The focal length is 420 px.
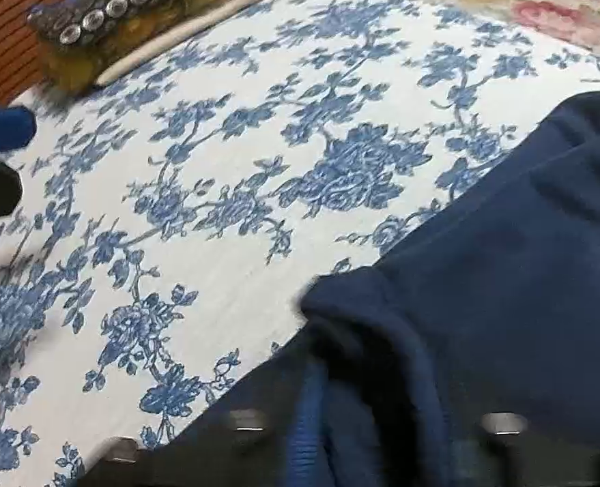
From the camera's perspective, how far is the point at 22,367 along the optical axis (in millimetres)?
155

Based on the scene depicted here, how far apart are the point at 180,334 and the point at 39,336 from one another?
0.248ft

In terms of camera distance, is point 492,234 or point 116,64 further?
point 116,64

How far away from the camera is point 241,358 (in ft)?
0.469

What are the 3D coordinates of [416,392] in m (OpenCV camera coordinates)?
(0.029, 0.039, 0.101)

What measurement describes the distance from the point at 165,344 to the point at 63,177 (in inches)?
5.71

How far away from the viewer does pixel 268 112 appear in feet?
0.744

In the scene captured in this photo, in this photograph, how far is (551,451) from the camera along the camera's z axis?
0.063 m

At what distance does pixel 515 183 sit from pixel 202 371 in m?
0.138

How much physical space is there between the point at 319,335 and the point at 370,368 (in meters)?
0.021

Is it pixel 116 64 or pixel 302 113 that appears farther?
pixel 116 64

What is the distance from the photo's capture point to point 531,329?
113mm

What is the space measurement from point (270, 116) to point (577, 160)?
0.157 m

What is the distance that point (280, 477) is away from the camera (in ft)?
0.224

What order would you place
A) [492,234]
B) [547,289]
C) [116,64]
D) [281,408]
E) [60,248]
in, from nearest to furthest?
1. [281,408]
2. [547,289]
3. [492,234]
4. [60,248]
5. [116,64]

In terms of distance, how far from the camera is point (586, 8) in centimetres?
85.1

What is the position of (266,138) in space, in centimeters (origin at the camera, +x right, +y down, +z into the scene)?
(-1.8, -5.4, 21.3)

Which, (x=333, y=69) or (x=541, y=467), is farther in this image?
(x=333, y=69)

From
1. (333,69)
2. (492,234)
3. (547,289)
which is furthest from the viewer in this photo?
(333,69)

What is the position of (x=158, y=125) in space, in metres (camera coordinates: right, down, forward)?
(-0.088, -0.070, 0.241)

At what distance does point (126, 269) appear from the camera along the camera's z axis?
0.577ft

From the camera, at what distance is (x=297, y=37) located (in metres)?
0.283

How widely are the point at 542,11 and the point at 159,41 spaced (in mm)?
1012
